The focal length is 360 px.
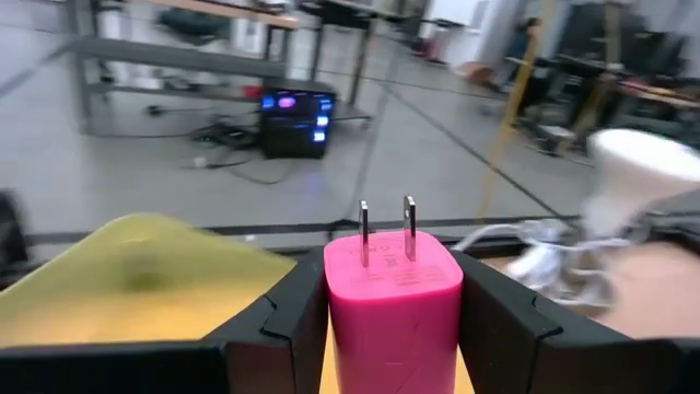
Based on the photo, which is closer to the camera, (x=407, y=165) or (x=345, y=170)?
(x=345, y=170)

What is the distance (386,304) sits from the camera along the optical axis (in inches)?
3.21

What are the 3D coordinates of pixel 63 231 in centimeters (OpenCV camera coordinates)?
(-118.7, 12.6, 144.0)

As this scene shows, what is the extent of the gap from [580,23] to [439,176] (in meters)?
2.514

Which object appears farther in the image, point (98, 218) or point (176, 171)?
point (176, 171)

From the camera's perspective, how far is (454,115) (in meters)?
4.324

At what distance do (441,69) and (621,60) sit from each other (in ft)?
9.102

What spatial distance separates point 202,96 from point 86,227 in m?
1.350

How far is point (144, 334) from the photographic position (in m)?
0.240

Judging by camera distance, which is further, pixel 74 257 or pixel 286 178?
pixel 286 178

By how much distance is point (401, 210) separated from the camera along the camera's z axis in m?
2.159

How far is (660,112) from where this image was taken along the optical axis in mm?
3877

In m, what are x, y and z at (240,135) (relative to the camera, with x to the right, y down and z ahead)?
(-0.780, -0.453, 2.448)

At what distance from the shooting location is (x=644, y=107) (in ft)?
12.746

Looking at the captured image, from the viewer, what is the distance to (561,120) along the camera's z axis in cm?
414.0

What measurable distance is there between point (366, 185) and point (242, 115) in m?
1.180

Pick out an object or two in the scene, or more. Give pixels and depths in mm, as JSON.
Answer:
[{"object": "prongs", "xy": [410, 229], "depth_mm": 101}, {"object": "small pink plug block", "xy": [395, 301], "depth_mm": 82}]

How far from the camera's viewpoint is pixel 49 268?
0.631ft
